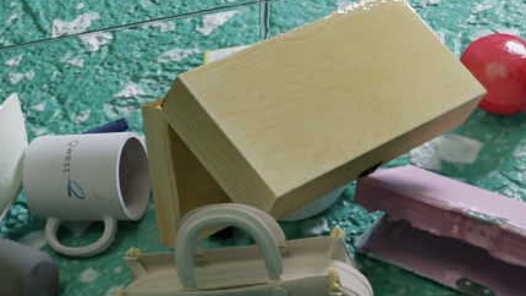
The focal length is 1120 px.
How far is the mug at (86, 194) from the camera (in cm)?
107.2
